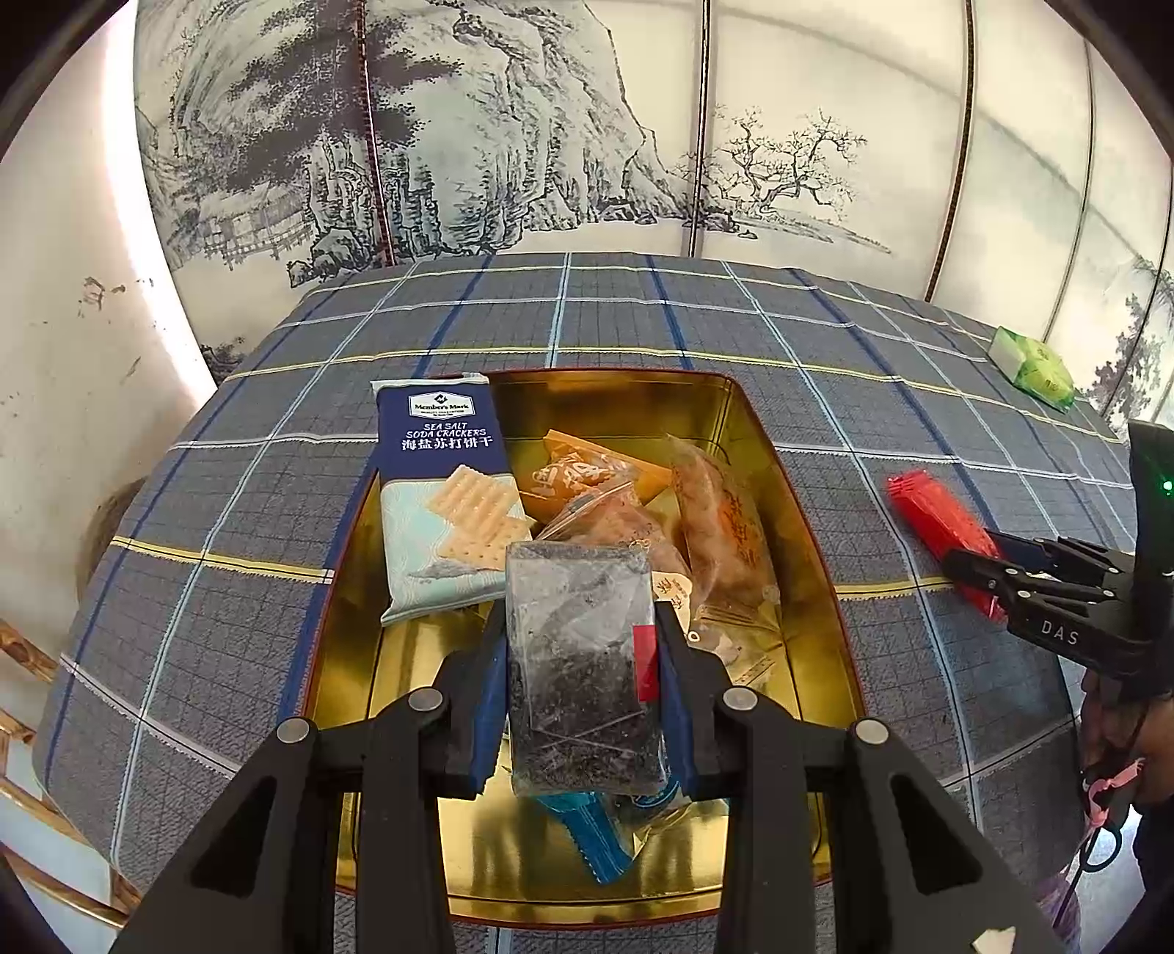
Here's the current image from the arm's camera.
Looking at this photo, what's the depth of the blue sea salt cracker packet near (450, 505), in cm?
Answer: approximately 16.3 centimetres
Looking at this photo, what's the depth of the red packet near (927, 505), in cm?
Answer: approximately 20.9 centimetres
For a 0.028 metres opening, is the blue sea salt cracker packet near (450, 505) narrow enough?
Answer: no
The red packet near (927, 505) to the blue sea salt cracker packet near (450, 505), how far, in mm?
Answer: approximately 254 millimetres
